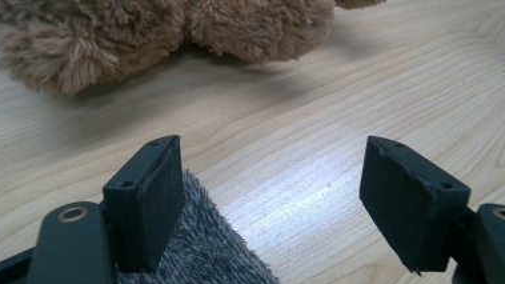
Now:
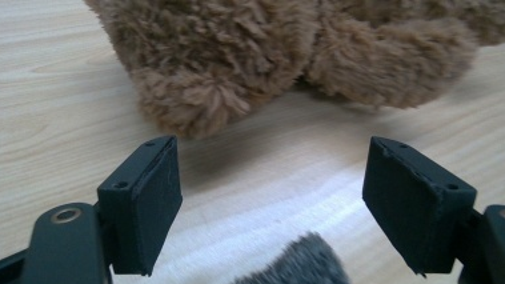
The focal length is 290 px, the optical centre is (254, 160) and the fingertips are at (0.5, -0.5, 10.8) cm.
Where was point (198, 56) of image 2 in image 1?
[53, 9]
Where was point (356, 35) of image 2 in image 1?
out of view
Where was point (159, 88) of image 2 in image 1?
[10, 40]
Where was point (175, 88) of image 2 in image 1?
[30, 40]
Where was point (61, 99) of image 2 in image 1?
out of view
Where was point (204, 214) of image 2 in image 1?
[90, 170]
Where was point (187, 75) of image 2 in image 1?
[39, 25]
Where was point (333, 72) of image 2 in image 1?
[214, 30]
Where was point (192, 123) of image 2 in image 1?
[56, 75]
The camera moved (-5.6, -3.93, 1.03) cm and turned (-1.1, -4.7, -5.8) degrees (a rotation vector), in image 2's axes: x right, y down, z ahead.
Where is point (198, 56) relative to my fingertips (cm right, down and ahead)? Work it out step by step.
In image 1: (53, 9)
Lens distortion: small
Corrected for the turn = (53, 9) rotated by (1.1, 4.7, 5.8) degrees = (100, -8)
Disparity in x = 100 − 198 = -98 px
Pixels from centre = 100 − 254 = -154 px
Depth = (focal length × move right − pixels from centre × move ahead) / disparity = (290 × (-5.6) − (-154) × 1.03) / (-98) = (-1624 − (-158.62)) / (-98) = -1465.38 / (-98) = 15.0 cm
Right of the camera = (x − centre x) × depth / focal length = (198 − 254) × 15.0 / 290 = -2.9 cm
Down from the camera = (y − centre y) × depth / focal length = (56 − 160) × 15.0 / 290 = -5.4 cm
Offset = (right, down, depth) − fingertips = (-2.9, -5.4, 15.0) − (0.5, -0.5, 10.8) = (-3.4, -4.9, 4.2) cm
Is that point where the fingertips would close? no
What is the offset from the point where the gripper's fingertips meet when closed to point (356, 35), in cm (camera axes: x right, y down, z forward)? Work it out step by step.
In image 1: out of view, so can't triangulate
Estimated depth ≈ 18.7 cm
Right of the camera = (x − centre x) × depth / focal length = (356 − 254) × 18.7 / 290 = 6.6 cm
Down from the camera = (y − centre y) × depth / focal length = (35 − 160) × 18.7 / 290 = -8.1 cm
Offset = (right, down, depth) − fingertips = (6.6, -8.1, 18.7) − (0.5, -0.5, 10.8) = (6.1, -7.6, 7.9) cm
Is that point where the fingertips would close? no
